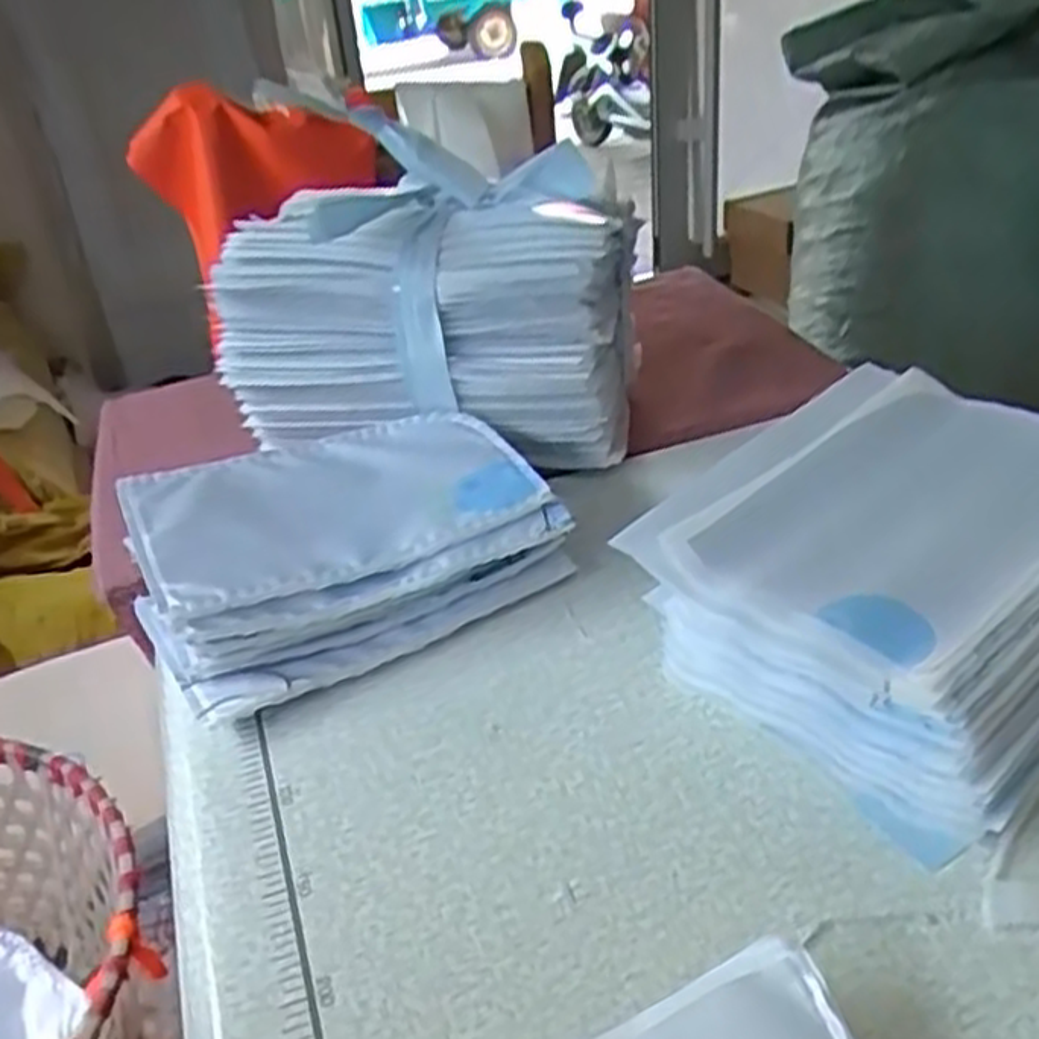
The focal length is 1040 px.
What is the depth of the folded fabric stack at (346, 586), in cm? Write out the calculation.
Edges: (135, 615), (574, 521)
True size ≈ 24.5 cm
Size in pixels = √((574 - 135)² + (615 - 521)²) = 449 px
Distance from the camera = focal length · true size / size in pixels = 1040 · 24.5 / 449 = 56.7 cm
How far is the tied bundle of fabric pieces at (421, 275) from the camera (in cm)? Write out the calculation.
Edges: (210, 275), (630, 275)
True size ≈ 25.5 cm
Size in pixels = 630 - 210 = 420 px
Distance from the camera = focal length · true size / size in pixels = 1040 · 25.5 / 420 = 63.1 cm
